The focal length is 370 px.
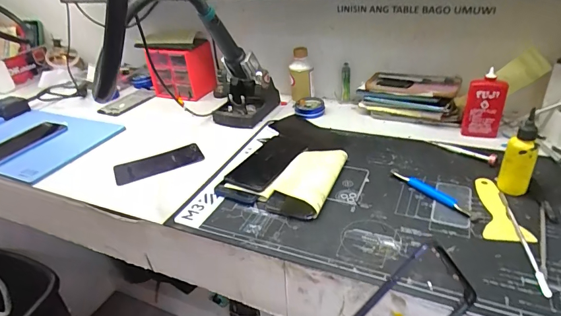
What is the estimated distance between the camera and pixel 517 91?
63.9 centimetres

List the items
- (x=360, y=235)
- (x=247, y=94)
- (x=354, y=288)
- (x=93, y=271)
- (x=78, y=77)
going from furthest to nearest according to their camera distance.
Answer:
(x=93, y=271) → (x=78, y=77) → (x=247, y=94) → (x=360, y=235) → (x=354, y=288)

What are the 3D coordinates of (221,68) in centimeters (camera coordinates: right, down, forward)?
(-11.2, -16.9, 70.7)

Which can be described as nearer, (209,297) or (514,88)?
(514,88)

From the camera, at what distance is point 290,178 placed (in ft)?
1.77

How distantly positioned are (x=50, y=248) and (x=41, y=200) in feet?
1.81

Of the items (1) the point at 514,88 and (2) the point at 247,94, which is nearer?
(1) the point at 514,88

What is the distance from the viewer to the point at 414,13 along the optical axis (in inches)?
27.61

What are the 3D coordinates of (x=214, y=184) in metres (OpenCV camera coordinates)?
(-0.101, 0.041, 0.573)

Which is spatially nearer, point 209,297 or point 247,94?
point 247,94

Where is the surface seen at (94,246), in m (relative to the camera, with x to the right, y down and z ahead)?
(-0.310, 0.148, 0.624)

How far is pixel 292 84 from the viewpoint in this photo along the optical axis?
0.79m

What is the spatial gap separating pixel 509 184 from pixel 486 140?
0.527 ft

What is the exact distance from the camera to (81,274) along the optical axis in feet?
3.67

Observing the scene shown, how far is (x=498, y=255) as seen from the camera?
425mm

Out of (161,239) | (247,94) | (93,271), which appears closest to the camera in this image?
(161,239)

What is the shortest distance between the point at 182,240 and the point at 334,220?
208 mm

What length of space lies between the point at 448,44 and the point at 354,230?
487mm

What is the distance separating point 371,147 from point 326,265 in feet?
0.92

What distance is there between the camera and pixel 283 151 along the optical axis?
0.62 m

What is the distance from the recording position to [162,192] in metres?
0.70

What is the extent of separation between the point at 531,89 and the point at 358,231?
415 millimetres

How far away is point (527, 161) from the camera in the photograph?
48.1cm
